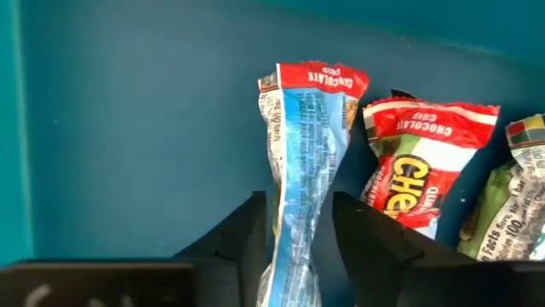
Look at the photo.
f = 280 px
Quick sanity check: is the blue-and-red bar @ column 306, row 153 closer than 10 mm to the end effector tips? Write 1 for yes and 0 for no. 0
